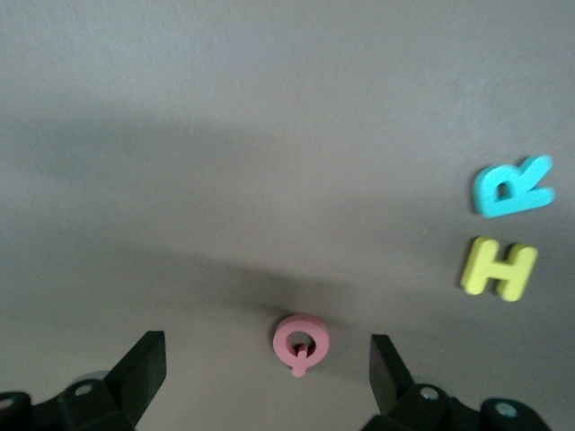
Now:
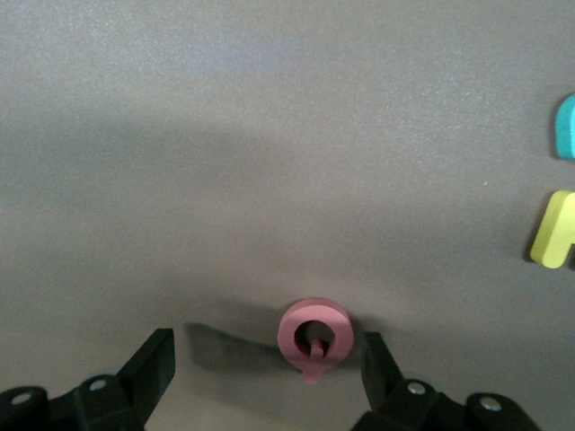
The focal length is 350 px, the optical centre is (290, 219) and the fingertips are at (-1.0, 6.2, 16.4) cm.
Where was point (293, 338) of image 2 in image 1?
[284, 342]
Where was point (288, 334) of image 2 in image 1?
[281, 340]
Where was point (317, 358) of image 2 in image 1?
[302, 358]
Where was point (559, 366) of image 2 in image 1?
[485, 366]
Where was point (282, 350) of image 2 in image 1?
[276, 351]
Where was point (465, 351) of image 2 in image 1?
[413, 353]
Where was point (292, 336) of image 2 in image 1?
[284, 341]
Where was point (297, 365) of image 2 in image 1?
[287, 362]
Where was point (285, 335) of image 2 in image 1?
[278, 340]
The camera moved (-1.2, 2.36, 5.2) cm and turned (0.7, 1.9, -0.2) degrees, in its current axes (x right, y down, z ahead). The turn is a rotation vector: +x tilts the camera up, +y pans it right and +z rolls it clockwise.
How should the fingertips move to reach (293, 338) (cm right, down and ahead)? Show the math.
Match in image 1: (284, 342)
Lens distortion: small
Without the rotation = (284, 342) rotated by (-0.7, -1.9, 0.2) degrees = (272, 347)
Disparity in x = 272 - 293 = -21 px
Pixels from centre = 272 - 290 = -18 px
Depth = (focal length * move right - pixels from centre * move ahead) / disparity = (350 * (-1.2) - (-18) * 5.2) / (-21) = (-420 - (-93.6)) / (-21) = -326.4 / (-21) = 15.5 cm
Right of the camera = (x - centre x) * depth / focal length = (293 - 290) * 15.5 / 350 = 0.1 cm
Down from the camera = (y - centre y) * depth / focal length = (338 - 219) * 15.5 / 350 = 5.3 cm
From the fingertips = (right, down, depth) - fingertips = (0.1, 5.3, 15.5) - (-1.0, 6.2, 16.4) = (1.1, -0.9, -0.9) cm
Would closing now pinch that exact spot? yes
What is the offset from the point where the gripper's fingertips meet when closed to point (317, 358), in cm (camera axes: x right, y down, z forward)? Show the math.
Match in image 1: (302, 358)
Lens distortion: small
Without the rotation = (302, 358) rotated by (-0.7, -1.9, 0.2) degrees = (290, 363)
Disparity in x = 290 - 317 = -27 px
Pixels from centre = 290 - 290 = 0 px
Depth = (focal length * move right - pixels from centre * move ahead) / disparity = (350 * (-1.2) - 0 * 5.2) / (-27) = (-420 - 0) / (-27) = -420 / (-27) = 15.6 cm
Right of the camera = (x - centre x) * depth / focal length = (317 - 290) * 15.6 / 350 = 1.2 cm
Down from the camera = (y - centre y) * depth / focal length = (358 - 219) * 15.6 / 350 = 6.2 cm
From the fingertips = (right, down, depth) - fingertips = (1.2, 6.2, 15.6) - (-1.0, 6.2, 16.4) = (2.2, 0.0, -0.8) cm
Would closing now pinch that exact spot? maybe
